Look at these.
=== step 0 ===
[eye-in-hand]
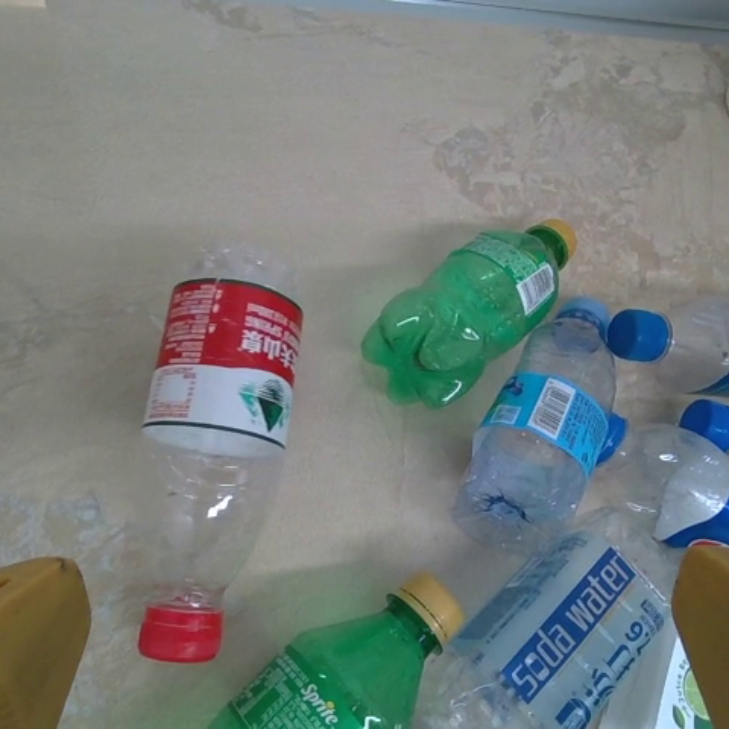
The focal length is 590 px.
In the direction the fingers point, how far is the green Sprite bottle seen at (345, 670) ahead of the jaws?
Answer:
8.0 centimeters
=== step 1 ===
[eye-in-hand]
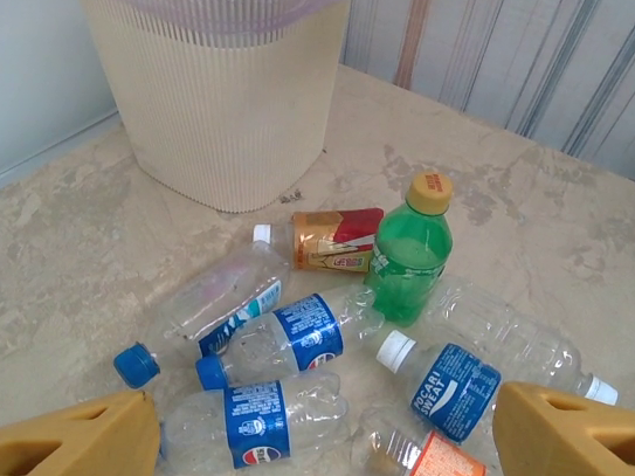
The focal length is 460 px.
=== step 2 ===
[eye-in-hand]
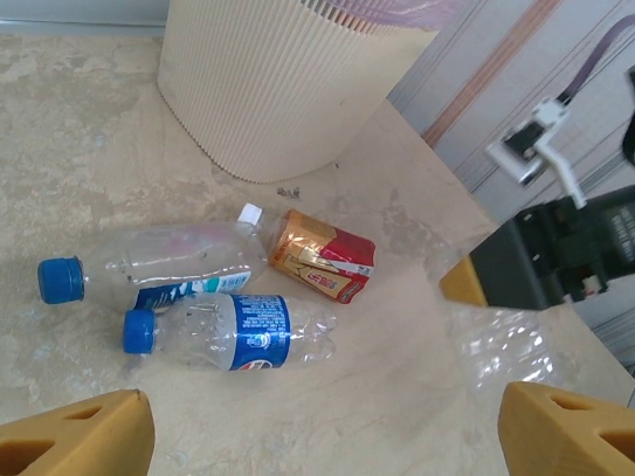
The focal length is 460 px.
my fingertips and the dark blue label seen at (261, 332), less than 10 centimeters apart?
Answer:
no
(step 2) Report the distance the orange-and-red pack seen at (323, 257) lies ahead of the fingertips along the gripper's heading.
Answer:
28.7 centimeters
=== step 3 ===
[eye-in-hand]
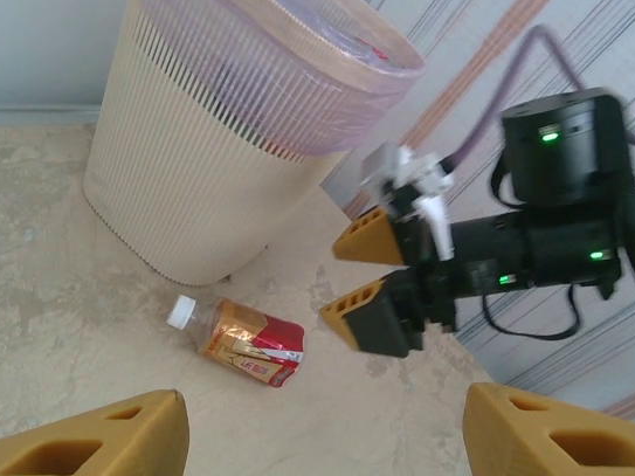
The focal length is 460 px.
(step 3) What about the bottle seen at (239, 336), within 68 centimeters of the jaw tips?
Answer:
yes
